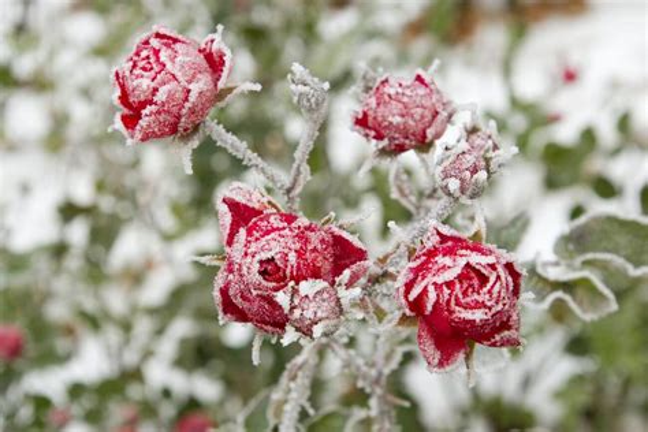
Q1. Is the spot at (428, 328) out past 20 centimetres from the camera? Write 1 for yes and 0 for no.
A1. 1

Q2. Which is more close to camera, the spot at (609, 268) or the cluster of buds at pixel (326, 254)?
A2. the cluster of buds at pixel (326, 254)

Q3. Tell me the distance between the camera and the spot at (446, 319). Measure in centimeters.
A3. 48.3 centimetres

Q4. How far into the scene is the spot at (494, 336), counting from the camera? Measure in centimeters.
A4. 48.7 centimetres

